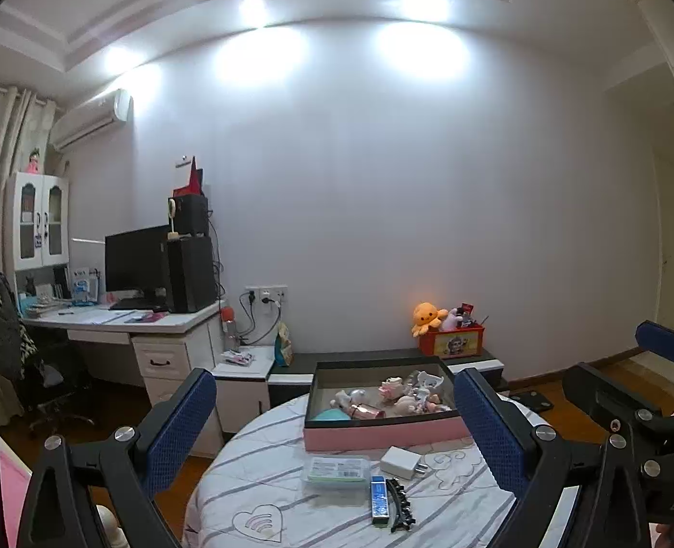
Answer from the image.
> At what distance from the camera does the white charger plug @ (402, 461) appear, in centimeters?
33.8 cm.
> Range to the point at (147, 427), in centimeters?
6.6 cm.
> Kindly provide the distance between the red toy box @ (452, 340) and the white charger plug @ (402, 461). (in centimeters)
116.8 cm.
